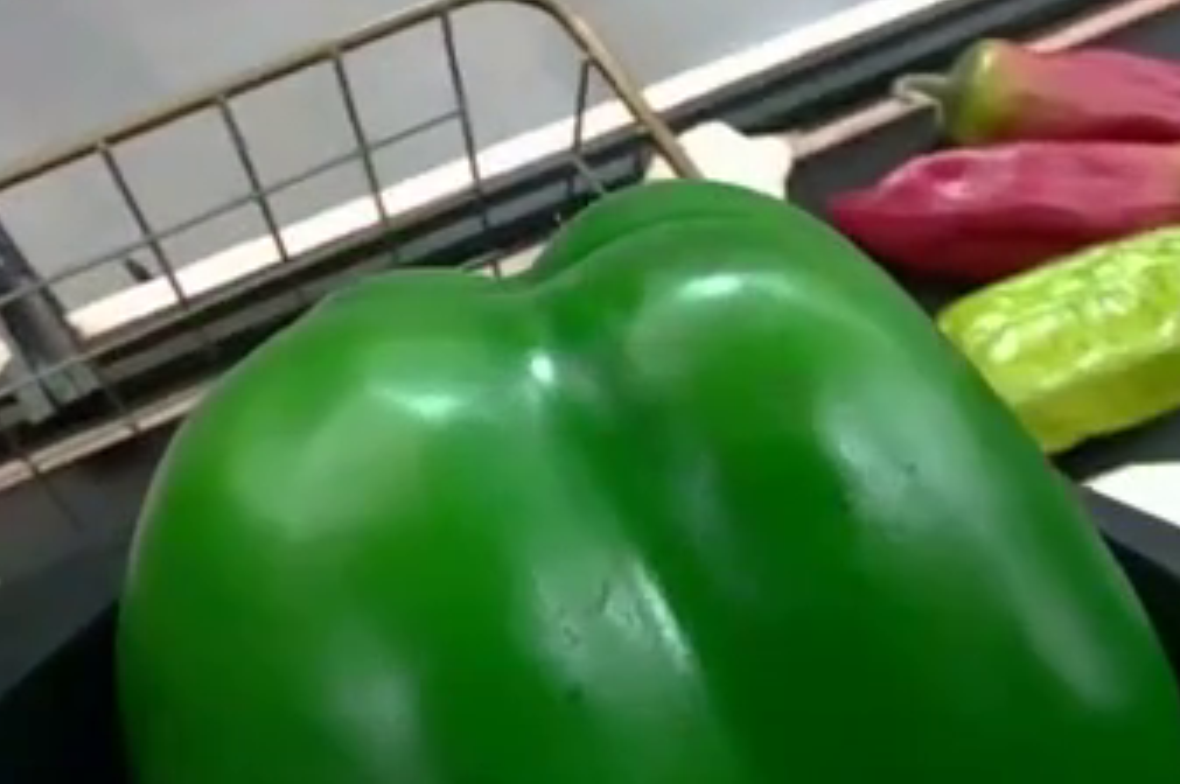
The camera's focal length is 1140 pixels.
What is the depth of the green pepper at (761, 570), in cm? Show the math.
Actual size ≈ 6.2 cm
Edges: (127, 570), (1122, 570)
Size in pixels = 1122 - 127 = 995 px
Depth = focal length * actual size / size in pixels = 1140 * 6.2 / 995 = 7.1 cm
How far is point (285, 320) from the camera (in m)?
0.350
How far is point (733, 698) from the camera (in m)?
0.063
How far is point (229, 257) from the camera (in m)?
0.359
